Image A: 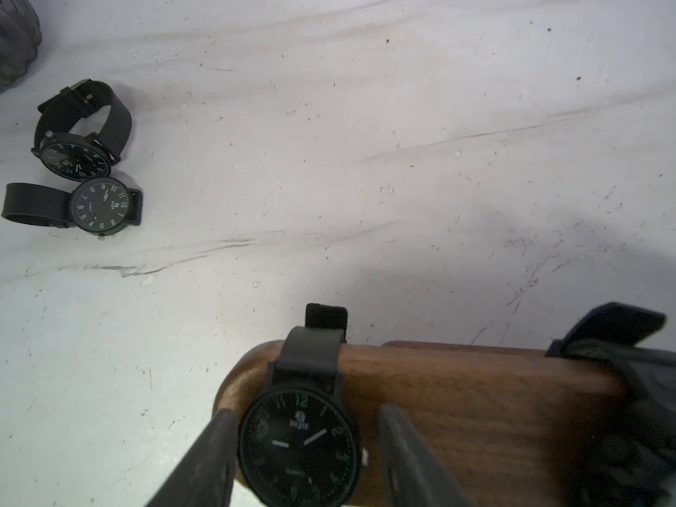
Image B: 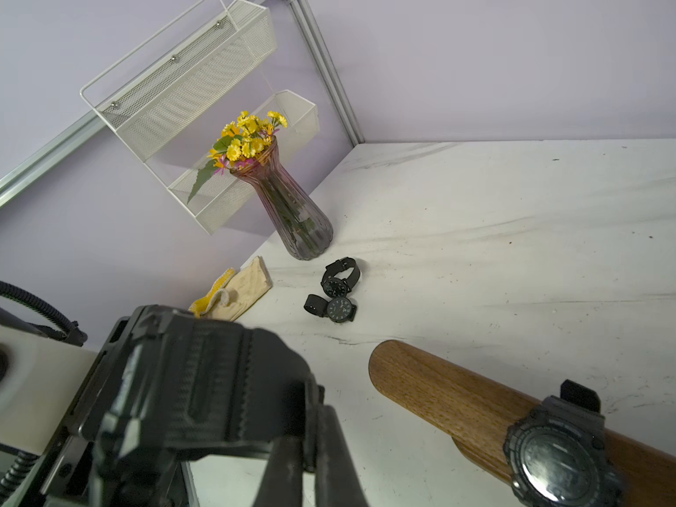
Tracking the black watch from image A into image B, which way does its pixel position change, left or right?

Right

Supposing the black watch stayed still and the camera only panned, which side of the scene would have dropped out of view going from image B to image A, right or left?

Left

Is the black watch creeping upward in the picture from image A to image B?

No

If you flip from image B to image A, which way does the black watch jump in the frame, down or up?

Up

